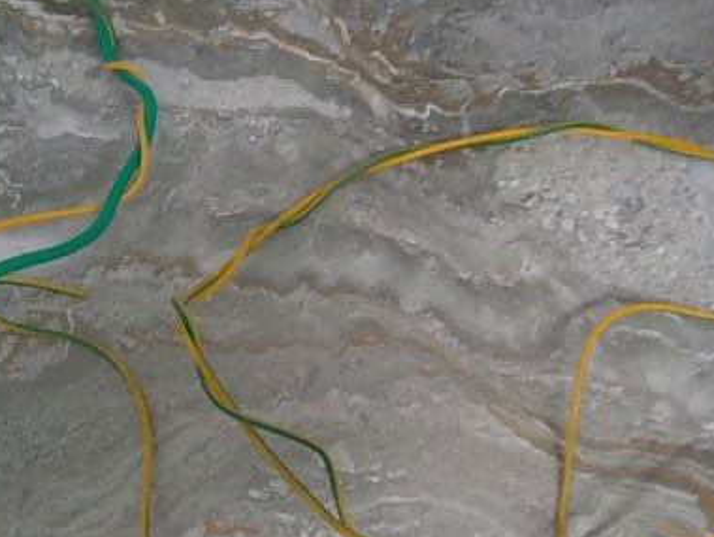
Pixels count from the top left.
Input: closest to cam between the spot at <696, 23> and the spot at <650, 402>?
Output: the spot at <650, 402>
Input: The spot at <112, 251> — depth?
Output: 20.1 cm
Input: I'd like the distance from the camera to the spot at <336, 443>.
Output: 18.8 cm
Input: Work out how far the spot at <245, 32> is from the camera's viewpoint.
Output: 22.3 cm
